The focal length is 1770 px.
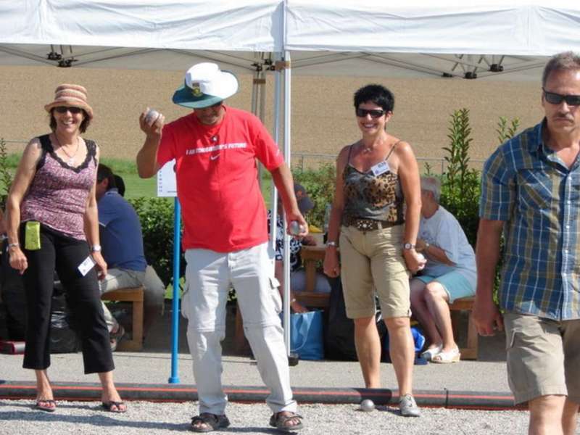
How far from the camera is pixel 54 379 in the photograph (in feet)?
34.6

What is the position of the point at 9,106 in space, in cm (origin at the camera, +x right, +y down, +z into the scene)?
(-986, -392, 6233)

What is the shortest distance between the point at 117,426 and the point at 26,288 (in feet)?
2.85

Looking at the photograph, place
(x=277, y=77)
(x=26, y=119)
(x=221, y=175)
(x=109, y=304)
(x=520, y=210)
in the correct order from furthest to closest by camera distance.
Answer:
(x=26, y=119) → (x=109, y=304) → (x=277, y=77) → (x=221, y=175) → (x=520, y=210)

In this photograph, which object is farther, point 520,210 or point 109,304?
point 109,304

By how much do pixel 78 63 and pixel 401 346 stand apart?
5.95 metres

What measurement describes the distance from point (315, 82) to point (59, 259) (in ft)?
212

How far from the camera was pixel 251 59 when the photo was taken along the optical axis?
13927 millimetres

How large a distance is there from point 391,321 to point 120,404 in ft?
4.89

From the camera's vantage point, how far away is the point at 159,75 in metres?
70.2

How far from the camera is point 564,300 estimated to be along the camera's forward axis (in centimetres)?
615

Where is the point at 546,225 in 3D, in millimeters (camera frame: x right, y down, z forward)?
(894, 29, 6179)

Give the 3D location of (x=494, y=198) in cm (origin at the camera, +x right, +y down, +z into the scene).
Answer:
(73, -7, 634)

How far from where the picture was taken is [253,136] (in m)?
8.60

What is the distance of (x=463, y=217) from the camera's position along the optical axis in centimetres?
1418

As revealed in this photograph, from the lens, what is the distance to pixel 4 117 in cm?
6027

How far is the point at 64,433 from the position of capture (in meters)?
8.51

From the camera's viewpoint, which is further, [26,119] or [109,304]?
[26,119]

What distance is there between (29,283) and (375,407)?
1.98m

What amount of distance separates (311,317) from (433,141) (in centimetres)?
4898

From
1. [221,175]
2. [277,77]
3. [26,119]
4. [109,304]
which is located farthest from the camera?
[26,119]

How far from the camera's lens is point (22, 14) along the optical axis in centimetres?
1026
